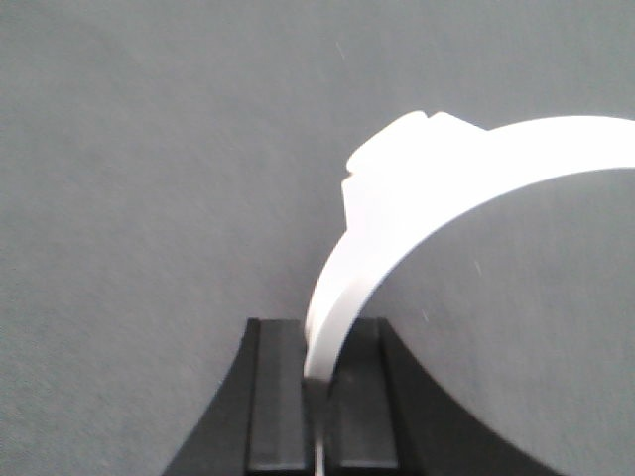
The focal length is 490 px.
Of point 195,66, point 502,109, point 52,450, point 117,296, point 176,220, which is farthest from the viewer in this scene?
point 195,66

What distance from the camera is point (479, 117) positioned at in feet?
1.422

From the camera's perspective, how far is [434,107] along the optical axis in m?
0.442

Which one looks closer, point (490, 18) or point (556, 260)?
point (556, 260)

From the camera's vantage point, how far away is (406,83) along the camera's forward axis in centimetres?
45.8

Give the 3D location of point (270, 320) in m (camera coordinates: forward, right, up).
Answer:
(0.111, -0.010, -0.022)

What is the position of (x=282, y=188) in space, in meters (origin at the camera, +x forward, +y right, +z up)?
(0.404, -0.028, 0.027)

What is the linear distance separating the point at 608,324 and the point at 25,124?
0.502 m

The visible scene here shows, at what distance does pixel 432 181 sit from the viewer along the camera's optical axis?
3.70 inches

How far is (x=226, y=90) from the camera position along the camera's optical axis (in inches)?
18.23

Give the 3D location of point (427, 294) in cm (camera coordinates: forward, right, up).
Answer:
(35.0, 7.9, -5.2)

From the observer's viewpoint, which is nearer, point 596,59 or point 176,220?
point 176,220

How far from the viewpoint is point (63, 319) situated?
349 millimetres

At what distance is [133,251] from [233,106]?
0.163 m

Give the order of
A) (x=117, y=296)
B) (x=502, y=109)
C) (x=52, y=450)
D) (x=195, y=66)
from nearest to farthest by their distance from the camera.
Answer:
(x=52, y=450)
(x=117, y=296)
(x=502, y=109)
(x=195, y=66)

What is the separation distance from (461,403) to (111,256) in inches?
10.63

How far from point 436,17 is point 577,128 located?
1.501 feet

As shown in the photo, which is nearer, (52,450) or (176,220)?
(52,450)

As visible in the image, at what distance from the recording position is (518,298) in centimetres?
34.8

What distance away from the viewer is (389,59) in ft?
1.560

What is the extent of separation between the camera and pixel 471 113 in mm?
437

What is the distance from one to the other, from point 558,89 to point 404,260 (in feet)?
0.749

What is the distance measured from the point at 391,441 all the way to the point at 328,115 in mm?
385
